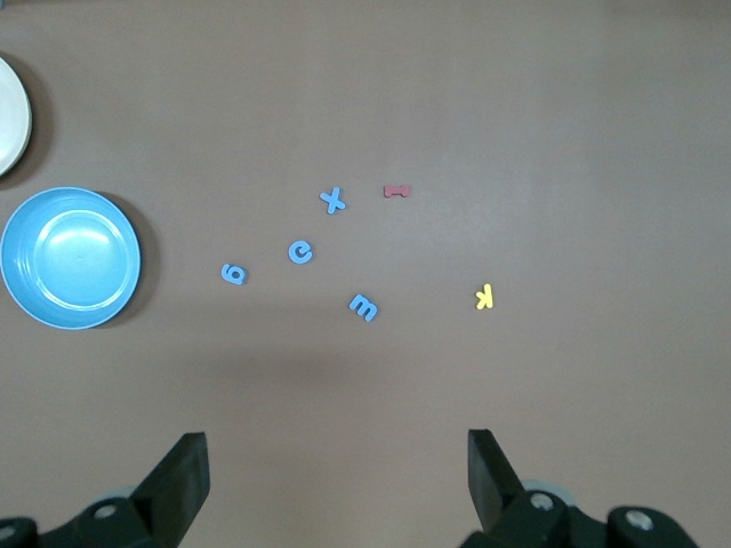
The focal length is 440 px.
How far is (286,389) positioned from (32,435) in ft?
1.285

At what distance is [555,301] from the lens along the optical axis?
2.023 ft

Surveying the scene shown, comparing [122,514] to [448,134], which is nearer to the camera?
[122,514]

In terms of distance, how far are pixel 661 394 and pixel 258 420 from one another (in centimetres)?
57.6

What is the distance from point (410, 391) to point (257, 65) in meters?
0.506

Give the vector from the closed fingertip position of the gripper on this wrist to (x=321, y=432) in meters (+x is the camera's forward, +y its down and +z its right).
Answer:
(0.475, 0.167, -0.057)

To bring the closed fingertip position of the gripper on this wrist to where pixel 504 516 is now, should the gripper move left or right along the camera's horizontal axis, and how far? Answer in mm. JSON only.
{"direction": "right", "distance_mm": 43}

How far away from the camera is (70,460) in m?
0.655

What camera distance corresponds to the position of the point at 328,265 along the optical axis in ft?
2.053

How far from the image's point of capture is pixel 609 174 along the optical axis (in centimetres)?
60.4

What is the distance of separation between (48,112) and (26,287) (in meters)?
0.252

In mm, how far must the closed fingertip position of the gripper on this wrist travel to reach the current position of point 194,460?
51

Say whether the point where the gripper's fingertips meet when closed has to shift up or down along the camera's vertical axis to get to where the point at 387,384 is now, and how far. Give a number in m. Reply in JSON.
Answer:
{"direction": "down", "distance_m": 0.095}

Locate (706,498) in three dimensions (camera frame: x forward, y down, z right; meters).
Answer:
(0.624, 0.317, 0.481)

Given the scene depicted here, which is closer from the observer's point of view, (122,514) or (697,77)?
(122,514)

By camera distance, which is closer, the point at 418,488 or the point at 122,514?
the point at 122,514

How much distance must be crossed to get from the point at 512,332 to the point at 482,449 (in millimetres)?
518

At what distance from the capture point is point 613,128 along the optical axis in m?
0.601

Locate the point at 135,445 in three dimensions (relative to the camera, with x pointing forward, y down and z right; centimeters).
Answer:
(65.0, 25.2, -34.5)

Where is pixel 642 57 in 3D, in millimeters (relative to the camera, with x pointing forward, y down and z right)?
(594, -297, 373)

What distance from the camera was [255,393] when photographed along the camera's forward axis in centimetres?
63.9

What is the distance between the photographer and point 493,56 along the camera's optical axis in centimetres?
60.1

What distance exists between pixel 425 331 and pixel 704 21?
56.1 centimetres

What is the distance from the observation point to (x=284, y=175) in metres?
0.621

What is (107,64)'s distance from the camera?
2.039 ft
